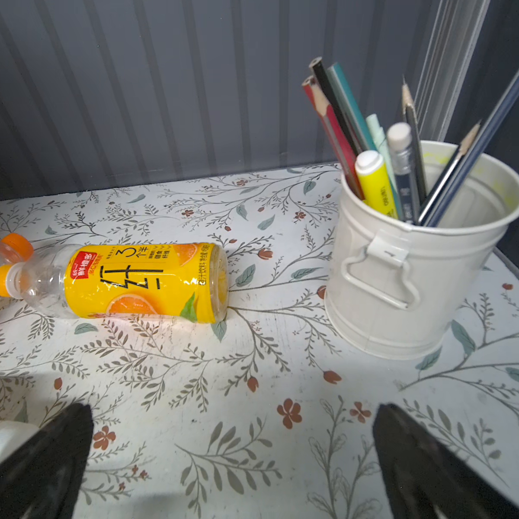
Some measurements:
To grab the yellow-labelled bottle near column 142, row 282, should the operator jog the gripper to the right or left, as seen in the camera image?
Left.
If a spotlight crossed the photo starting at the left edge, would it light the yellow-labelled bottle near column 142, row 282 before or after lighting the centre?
Before.
